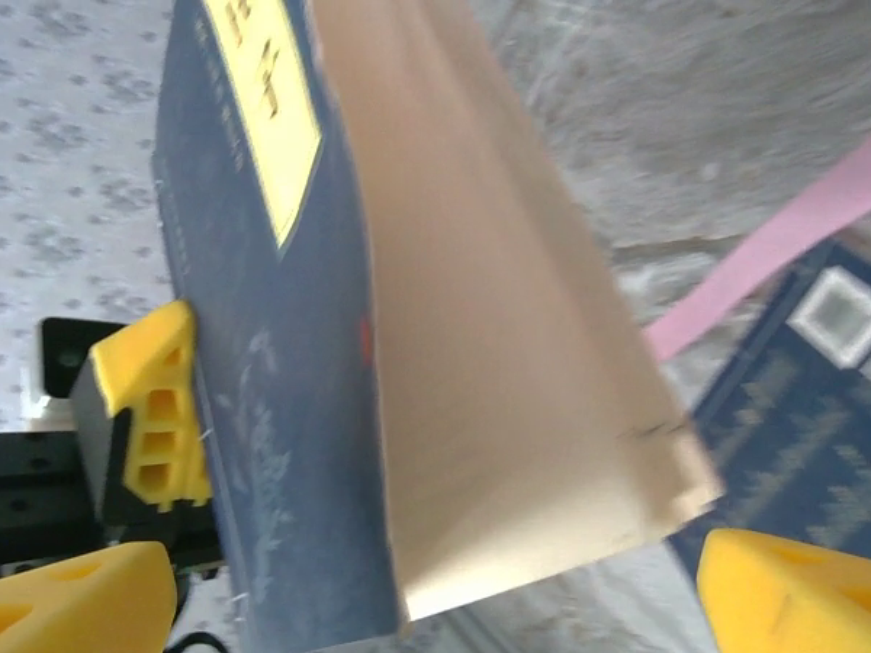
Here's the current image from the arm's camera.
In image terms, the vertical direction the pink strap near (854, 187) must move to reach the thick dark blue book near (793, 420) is down.
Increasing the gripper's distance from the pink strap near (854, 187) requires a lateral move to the left.
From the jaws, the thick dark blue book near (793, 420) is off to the right as seen in the photo.
